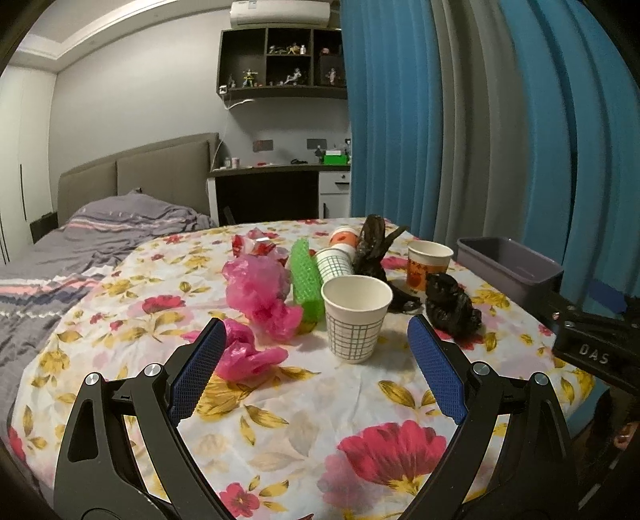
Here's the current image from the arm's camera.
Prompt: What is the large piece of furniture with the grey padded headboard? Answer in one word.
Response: Bed

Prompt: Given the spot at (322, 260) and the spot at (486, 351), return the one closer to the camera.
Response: the spot at (486, 351)

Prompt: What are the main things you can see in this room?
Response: Bed, curtains, paper cups, plastic bags, shelf, floral cloth

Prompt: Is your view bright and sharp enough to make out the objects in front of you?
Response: Yes, the room is evenly lit and the objects in front of the gripper are reasonably clear.

